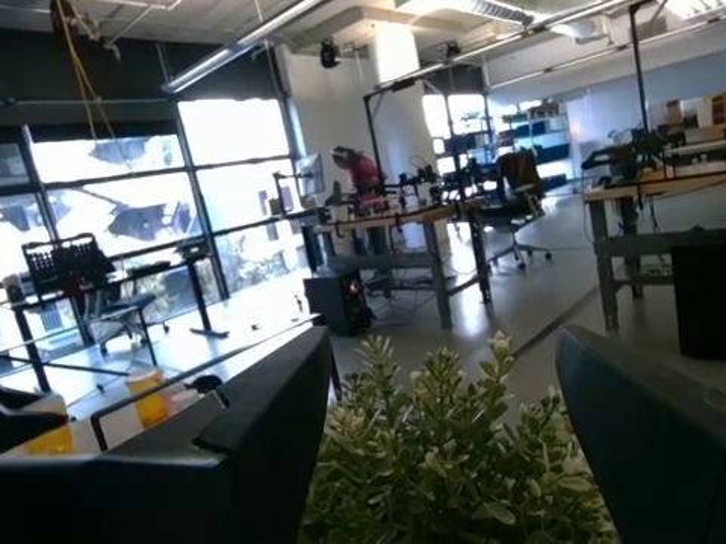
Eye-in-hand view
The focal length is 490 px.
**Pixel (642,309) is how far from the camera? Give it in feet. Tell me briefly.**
From where the picture was taken, pixel (642,309) is about 9.4ft away.

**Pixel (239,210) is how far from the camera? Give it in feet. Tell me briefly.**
From where the picture was taken, pixel (239,210) is about 14.9ft away.

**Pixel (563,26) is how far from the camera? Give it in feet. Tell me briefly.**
From where the picture was taken, pixel (563,26) is about 14.0ft away.

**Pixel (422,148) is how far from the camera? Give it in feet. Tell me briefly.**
From where the picture was taken, pixel (422,148) is about 15.3ft away.

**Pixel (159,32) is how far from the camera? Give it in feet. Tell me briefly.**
From where the picture was taken, pixel (159,32) is about 13.7ft away.

